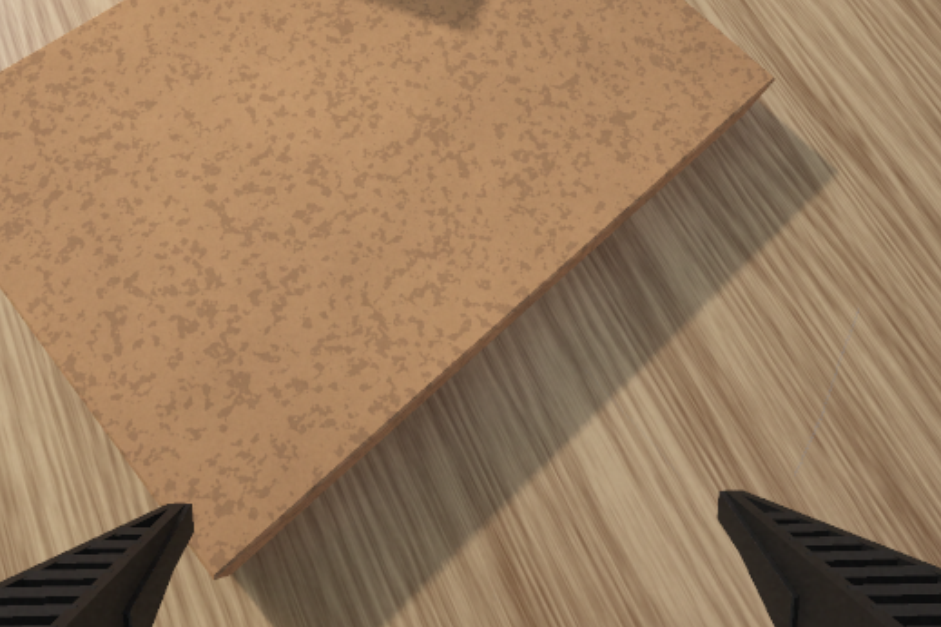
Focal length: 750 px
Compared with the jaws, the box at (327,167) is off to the left.
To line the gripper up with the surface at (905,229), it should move 6.2 inches to the right and 1.1 inches up.
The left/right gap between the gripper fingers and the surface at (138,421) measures 3.1 inches to the left.
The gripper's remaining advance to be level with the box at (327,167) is 3.7 inches.
